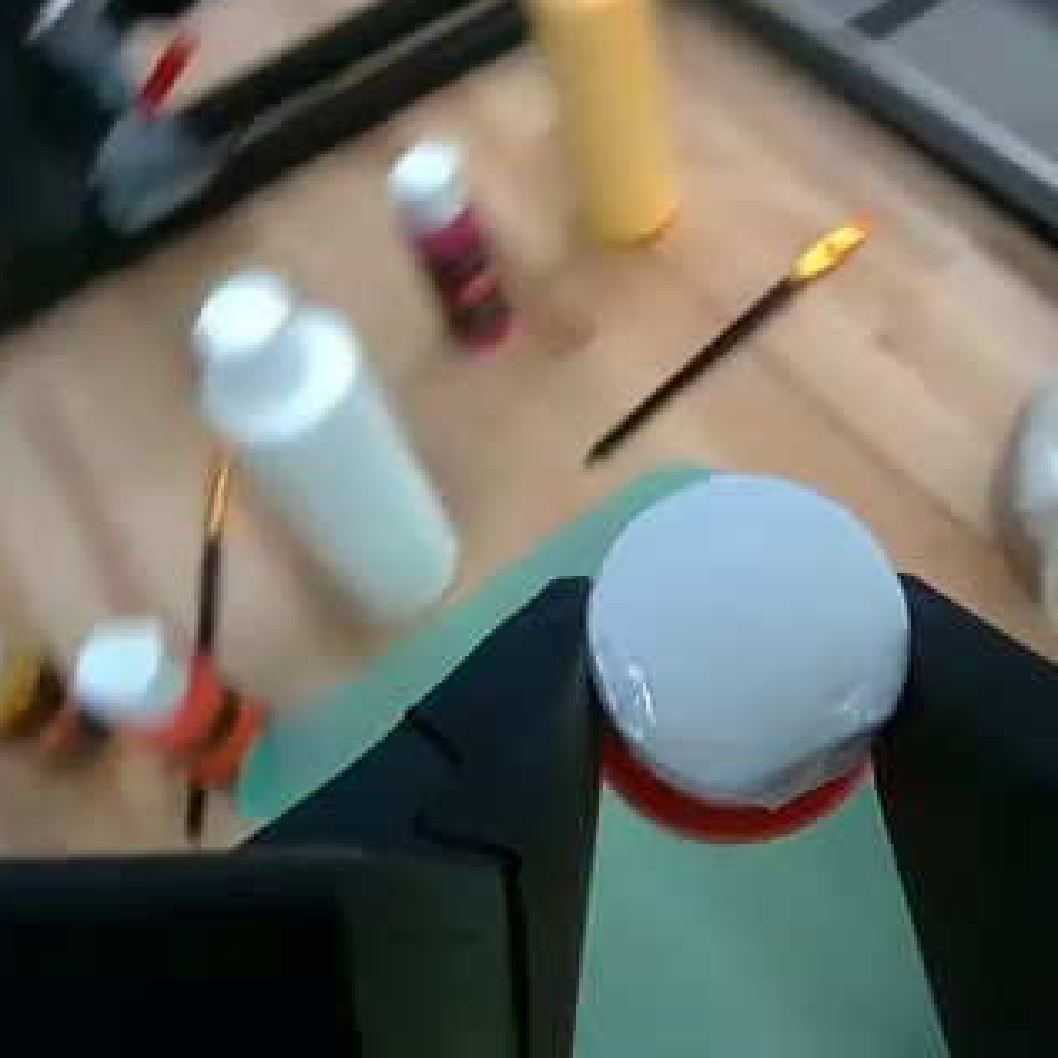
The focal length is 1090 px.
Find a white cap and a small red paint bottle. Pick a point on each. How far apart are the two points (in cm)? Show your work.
White cap: at (132, 671), depth ≈ 32.1 cm
Small red paint bottle: at (430, 189), depth ≈ 42.8 cm
Difference across the image ≈ 18.2 cm
Depth difference = 42.8 − 32.1 = 10.7 cm
Distance = √(difference across the image² + depth difference²) = √(18.2² + 10.7²) = 21.1 cm
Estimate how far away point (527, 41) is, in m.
0.625
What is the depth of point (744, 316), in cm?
49.6
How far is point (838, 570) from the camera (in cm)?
9.2
